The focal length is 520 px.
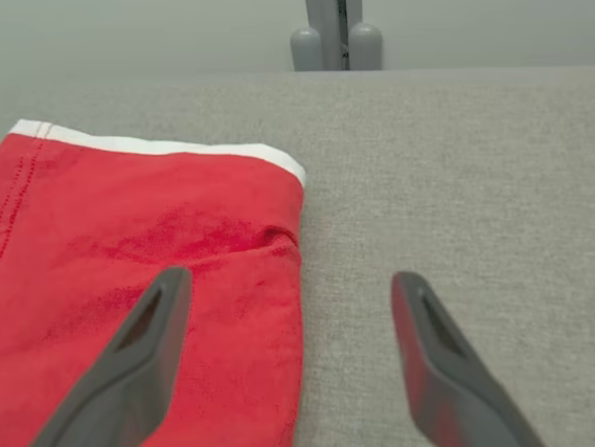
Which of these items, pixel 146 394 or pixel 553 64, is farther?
pixel 553 64

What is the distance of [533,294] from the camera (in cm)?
21.1

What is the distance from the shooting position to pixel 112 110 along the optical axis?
365mm

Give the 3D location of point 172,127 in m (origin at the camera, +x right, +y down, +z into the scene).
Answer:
(-0.080, -0.062, 0.334)

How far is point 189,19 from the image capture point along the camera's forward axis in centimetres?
63.1

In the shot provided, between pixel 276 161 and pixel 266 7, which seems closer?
pixel 276 161

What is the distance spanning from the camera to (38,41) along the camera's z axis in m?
0.70

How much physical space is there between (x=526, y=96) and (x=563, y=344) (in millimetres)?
171

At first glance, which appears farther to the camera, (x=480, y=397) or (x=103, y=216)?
(x=103, y=216)

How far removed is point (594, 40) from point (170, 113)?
485mm

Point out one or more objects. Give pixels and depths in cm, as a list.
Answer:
- garment (69, 228): 21.1 cm

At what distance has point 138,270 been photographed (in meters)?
0.20

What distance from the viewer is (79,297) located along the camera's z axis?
0.640 ft

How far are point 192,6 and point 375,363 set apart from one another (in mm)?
542

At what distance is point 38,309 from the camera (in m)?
0.20

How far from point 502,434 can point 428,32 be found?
600mm

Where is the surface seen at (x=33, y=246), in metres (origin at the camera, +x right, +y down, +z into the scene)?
(-0.108, 0.009, 0.209)

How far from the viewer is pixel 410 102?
0.32 meters
